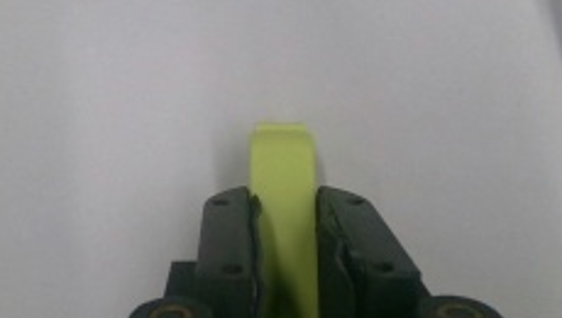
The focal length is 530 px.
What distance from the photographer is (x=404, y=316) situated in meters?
0.071

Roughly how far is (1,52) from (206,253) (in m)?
0.083

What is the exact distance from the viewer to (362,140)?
124 millimetres

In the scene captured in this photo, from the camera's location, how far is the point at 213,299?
0.225 feet

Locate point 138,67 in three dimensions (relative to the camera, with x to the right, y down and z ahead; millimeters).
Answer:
(-34, -21, 124)

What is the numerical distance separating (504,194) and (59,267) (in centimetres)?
10.0

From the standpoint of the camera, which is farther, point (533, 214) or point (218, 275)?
point (533, 214)

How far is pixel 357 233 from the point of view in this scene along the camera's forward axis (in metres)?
0.080

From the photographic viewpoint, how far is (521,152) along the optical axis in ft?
0.414

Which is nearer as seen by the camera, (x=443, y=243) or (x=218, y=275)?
(x=218, y=275)

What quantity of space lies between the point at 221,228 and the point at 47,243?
0.053m

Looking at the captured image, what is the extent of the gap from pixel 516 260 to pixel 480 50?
50mm

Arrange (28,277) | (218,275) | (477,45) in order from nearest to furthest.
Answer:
(218,275) < (28,277) < (477,45)

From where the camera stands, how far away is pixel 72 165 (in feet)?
0.384

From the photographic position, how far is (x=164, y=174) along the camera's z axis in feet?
0.387

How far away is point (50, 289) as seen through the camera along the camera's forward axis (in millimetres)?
110

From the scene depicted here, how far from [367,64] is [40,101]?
7.7cm

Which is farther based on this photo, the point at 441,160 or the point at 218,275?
the point at 441,160

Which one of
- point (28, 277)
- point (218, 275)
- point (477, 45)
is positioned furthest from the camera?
point (477, 45)

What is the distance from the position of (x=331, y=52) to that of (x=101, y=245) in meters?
0.069

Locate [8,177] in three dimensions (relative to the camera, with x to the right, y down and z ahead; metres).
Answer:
(-0.062, 0.004, 0.115)

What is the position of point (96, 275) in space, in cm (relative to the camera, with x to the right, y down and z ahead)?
(-4.0, 2.5, 11.1)

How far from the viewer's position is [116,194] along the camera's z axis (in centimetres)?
11.6
